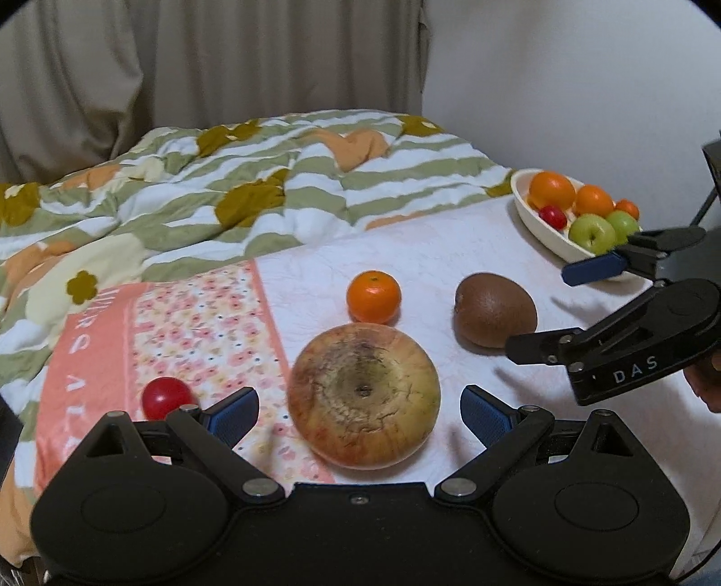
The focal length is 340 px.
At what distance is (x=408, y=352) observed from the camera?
14.9cm

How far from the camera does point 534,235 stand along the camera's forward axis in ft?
1.014

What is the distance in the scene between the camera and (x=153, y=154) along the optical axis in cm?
78.7

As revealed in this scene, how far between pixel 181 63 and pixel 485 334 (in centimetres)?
128.9

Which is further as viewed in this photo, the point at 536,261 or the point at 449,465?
the point at 536,261

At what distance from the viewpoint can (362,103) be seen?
1.289 meters

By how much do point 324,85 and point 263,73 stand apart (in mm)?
268

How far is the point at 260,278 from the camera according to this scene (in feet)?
0.842

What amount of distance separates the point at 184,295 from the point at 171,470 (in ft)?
0.688

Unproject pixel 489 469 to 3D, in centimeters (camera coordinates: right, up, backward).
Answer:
(3.0, -3.5, -6.8)

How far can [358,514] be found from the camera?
0.182 ft

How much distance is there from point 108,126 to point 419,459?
130.5 centimetres

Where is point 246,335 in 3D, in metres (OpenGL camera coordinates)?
(-0.078, -0.014, -0.221)

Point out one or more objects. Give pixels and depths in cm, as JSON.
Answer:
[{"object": "red cherry tomato", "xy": [166, 397], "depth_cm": 16.3}, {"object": "white-and-pink cloth", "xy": [432, 252], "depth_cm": 28.8}, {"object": "large yellow-red apple", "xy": [363, 395], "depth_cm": 13.8}]

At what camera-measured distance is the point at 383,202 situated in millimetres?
685

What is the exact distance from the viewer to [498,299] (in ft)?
0.673

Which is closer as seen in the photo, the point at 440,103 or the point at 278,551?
the point at 278,551

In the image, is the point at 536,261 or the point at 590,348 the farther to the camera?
the point at 536,261
